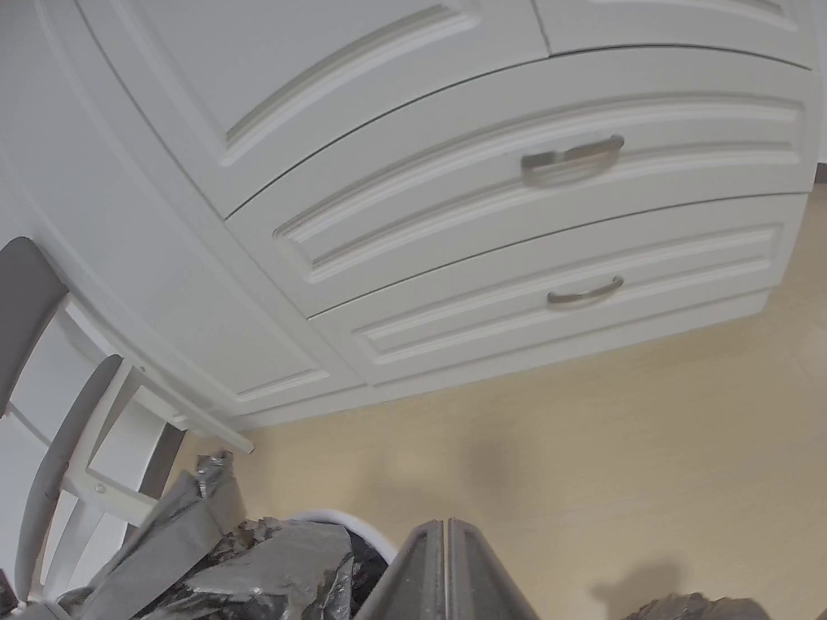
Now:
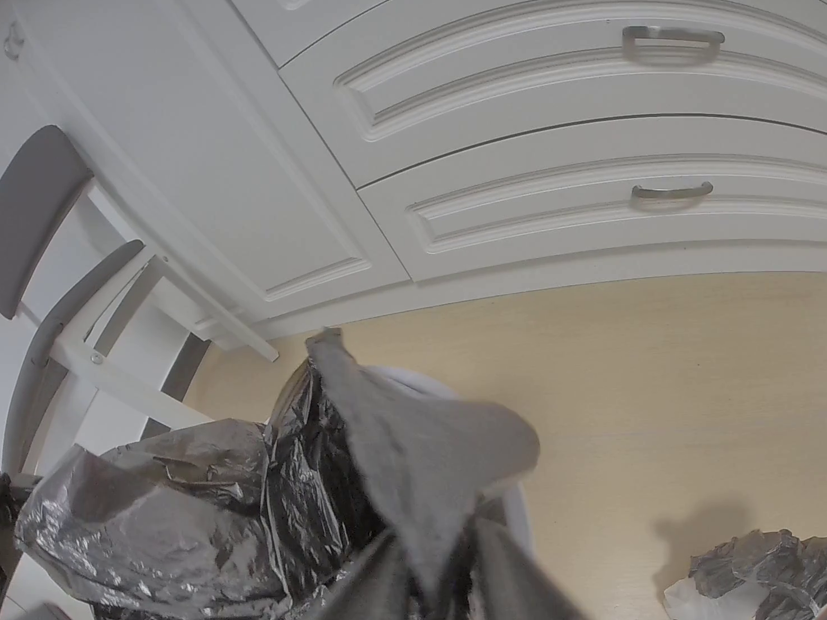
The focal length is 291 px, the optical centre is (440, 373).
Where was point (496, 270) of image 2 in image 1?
[440, 370]
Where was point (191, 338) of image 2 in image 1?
[168, 428]
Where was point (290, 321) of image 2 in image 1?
[262, 416]
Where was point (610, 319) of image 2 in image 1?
[544, 405]
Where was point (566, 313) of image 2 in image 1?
[506, 402]
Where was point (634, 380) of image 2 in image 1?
[567, 461]
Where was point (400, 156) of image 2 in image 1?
[340, 292]
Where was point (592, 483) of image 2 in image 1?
[534, 558]
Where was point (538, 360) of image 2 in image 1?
[483, 450]
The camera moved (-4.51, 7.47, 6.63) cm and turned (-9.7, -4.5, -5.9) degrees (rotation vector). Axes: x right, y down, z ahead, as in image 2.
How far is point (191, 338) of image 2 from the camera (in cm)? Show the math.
In image 1: (168, 428)
Lens distortion: too large to triangulate
Depth ≈ 90.1 cm
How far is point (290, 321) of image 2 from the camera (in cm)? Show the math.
In image 1: (262, 416)
Lens distortion: too large to triangulate
Depth ≈ 65.5 cm
